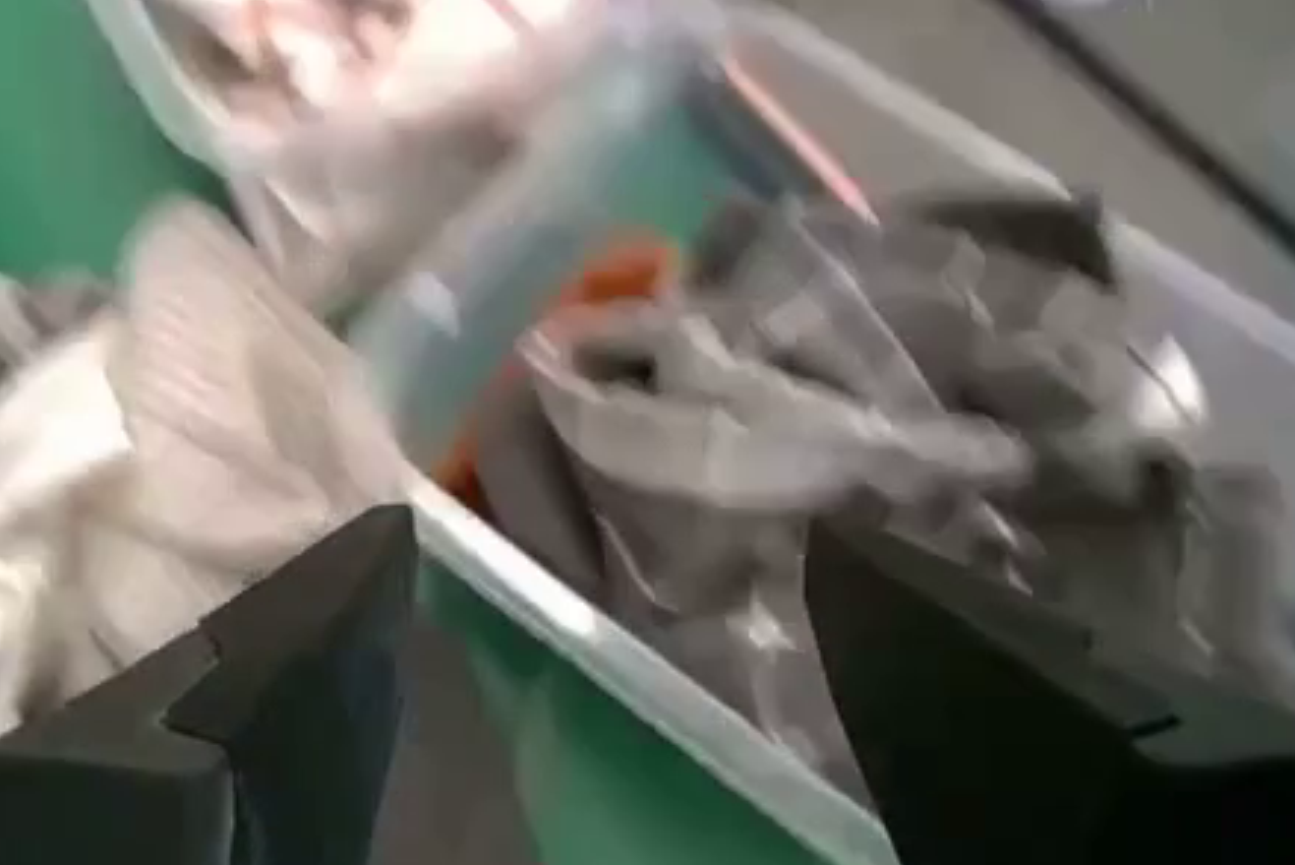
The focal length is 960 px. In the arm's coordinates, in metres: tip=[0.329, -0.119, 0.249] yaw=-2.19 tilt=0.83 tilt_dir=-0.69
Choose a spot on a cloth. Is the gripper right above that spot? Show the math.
Cloth: at (898, 373)
Going straight down, the gripper lands at: (506, 743)
Error right in the image ~ 0.099 m
Error up in the image ~ 0.085 m
Image right, in the arm's axes = (cos(yaw), sin(yaw)) = (cos(-2.19), sin(-2.19)) = (-0.580, -0.814)
Image up, in the arm's axes = (-sin(yaw), cos(yaw)) = (0.814, -0.580)
Move = error right * image right + error up * image up = 0.099 * (-0.580, -0.814) + 0.085 * (0.814, -0.580) = (0.012, -0.130) m
New position = tip + move = (0.329, -0.119) + (0.012, -0.130) = (0.341, -0.249) m
Length of the move = sqrt(0.012**2 + (-0.130)**2) = 0.131 m
Lined up (within 0.02 m)? 0.131 >= 0.02, so no
